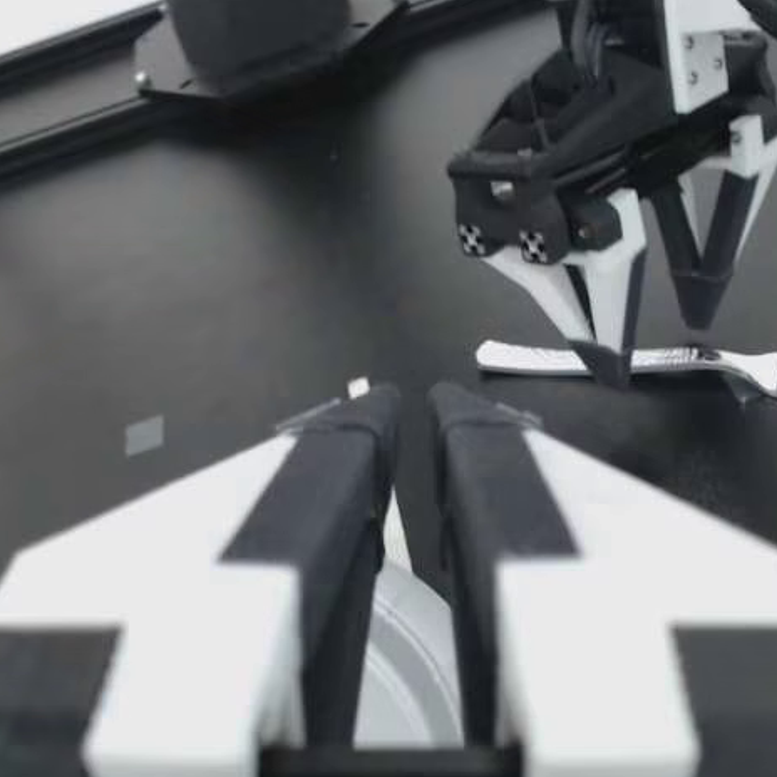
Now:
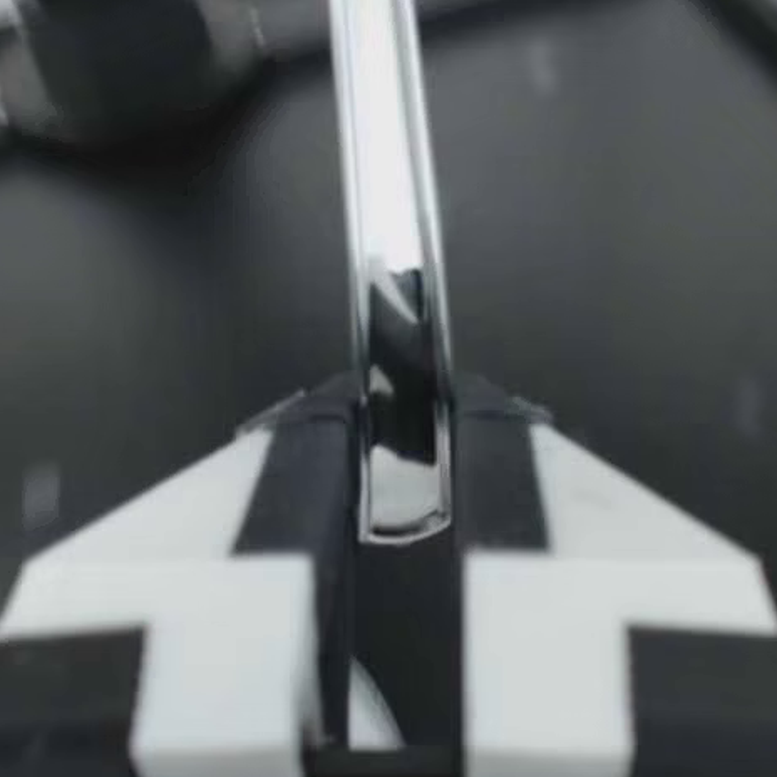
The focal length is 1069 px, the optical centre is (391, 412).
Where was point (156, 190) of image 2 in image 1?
[283, 133]
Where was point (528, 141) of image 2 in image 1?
hidden
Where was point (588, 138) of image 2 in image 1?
hidden
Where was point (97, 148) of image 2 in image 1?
[229, 103]
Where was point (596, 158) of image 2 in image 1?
hidden
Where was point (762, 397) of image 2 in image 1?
out of view
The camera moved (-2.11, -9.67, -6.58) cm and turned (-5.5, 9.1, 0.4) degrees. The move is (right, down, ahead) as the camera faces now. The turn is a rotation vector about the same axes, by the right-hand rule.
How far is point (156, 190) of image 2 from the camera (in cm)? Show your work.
In image 1: (283, 133)
Lens distortion: small
Without the rotation = (283, 133) rotated by (5.5, -9.1, -0.4) degrees = (98, 11)
Shift in y = 11 - 190 = -179 px
Pixels from centre = 11 - 412 = -401 px
Depth = (focal length · move down - pixels from centre · move ahead) / shift = (1069 · (-9.67) - (-401) · (-6.58)) / (-179) = (-10337.23 - 2638.58) / (-179) = -12975.81 / (-179) = 72.5 cm
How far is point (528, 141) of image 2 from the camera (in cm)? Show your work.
In image 1: hidden, so can't triangulate
Depth ≈ 70.4 cm
